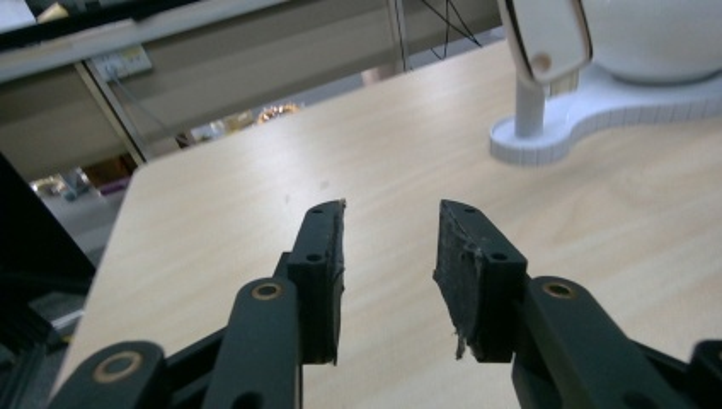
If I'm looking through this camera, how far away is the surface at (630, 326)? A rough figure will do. Roughly 6 inches
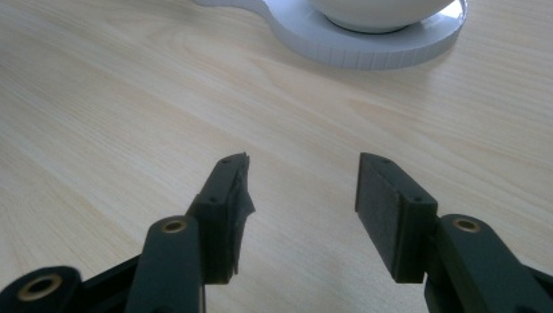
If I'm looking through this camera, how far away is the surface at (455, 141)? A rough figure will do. Roughly 7 inches
